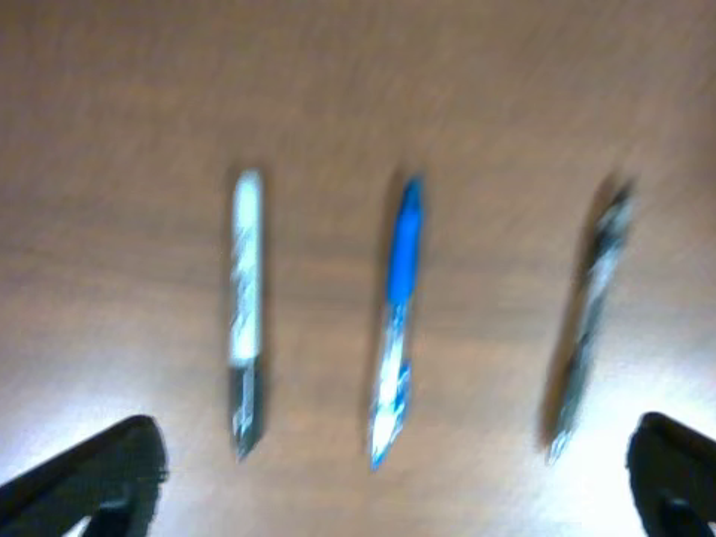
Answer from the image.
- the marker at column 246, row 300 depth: 0.234 metres
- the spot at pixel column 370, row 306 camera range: 0.237 metres
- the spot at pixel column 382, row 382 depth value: 0.242 metres
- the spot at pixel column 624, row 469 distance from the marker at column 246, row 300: 0.217 metres
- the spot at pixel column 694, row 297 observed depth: 0.231 metres
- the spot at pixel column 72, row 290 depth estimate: 0.240 metres
